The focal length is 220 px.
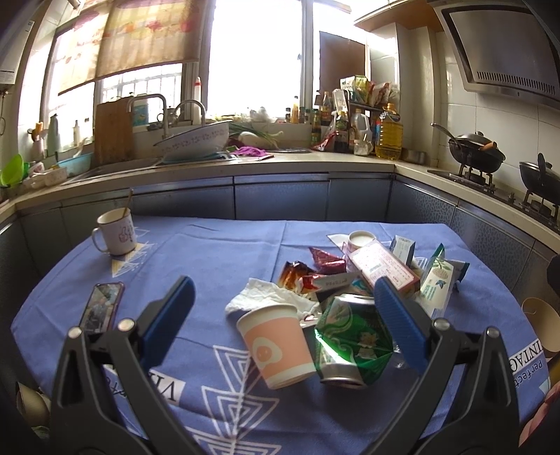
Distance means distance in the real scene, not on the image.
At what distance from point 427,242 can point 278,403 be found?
1.559 ft

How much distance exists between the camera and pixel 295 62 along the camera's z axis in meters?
1.175

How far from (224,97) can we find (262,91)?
0.803 feet

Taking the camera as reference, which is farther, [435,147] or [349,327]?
[435,147]

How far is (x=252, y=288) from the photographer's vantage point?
325mm

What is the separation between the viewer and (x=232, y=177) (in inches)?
28.55

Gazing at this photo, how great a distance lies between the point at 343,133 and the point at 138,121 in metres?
1.204

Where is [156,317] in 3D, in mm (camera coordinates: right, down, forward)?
(-52, 39, 71)

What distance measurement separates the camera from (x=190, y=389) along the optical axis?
173 millimetres

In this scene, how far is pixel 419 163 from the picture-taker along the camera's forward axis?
110.7 centimetres

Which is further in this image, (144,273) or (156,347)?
(144,273)

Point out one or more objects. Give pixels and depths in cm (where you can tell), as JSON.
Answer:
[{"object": "white mug", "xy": [116, 235], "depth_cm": 36.8}, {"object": "crumpled white tissue", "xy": [270, 298], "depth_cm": 29.1}, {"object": "crushed green can", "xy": [354, 345], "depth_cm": 19.5}, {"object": "phone", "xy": [102, 306]}, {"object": "pink paper cup", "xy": [277, 345], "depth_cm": 18.5}, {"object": "blue-clothed counter", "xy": [224, 252], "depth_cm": 43.3}]

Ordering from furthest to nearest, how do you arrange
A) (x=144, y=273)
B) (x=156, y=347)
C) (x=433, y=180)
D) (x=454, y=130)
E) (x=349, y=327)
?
1. (x=454, y=130)
2. (x=433, y=180)
3. (x=144, y=273)
4. (x=349, y=327)
5. (x=156, y=347)

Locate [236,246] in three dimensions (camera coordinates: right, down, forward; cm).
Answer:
(-10.2, 5.4, 45.2)

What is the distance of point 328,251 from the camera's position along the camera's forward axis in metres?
0.438

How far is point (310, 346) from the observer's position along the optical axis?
23.5 centimetres

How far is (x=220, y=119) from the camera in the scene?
110.7cm

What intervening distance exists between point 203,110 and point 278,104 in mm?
522
